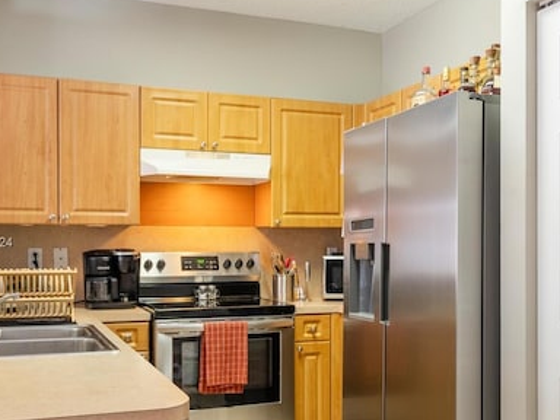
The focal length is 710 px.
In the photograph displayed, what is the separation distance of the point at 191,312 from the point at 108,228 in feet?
2.85

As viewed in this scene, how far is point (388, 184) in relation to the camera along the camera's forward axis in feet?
9.89

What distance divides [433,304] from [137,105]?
6.92 ft

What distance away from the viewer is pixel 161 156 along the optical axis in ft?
13.1

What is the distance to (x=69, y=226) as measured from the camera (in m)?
4.14

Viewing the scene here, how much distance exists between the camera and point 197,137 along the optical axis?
4078 mm

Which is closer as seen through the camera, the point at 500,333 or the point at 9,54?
the point at 500,333

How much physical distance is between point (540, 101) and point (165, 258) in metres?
2.53

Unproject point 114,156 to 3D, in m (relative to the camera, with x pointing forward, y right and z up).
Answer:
(3.89, -0.90, 0.29)

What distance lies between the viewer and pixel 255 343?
12.6 ft

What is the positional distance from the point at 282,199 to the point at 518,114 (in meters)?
2.01

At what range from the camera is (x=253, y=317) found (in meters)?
3.82

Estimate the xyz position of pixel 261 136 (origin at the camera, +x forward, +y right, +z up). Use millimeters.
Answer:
(4232, -108, 436)

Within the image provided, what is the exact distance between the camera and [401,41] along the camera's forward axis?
4.58 m

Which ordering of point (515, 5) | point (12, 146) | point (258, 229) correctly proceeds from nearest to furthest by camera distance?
point (515, 5) < point (12, 146) < point (258, 229)

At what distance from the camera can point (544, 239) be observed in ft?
7.74

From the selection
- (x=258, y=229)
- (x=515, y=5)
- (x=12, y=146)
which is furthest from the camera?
(x=258, y=229)

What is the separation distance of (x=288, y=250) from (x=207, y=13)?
5.14 feet

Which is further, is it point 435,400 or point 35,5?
point 35,5

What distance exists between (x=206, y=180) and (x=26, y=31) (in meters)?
1.29

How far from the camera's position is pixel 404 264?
2854mm

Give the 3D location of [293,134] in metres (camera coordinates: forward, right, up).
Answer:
(4.30, 0.08, 0.45)
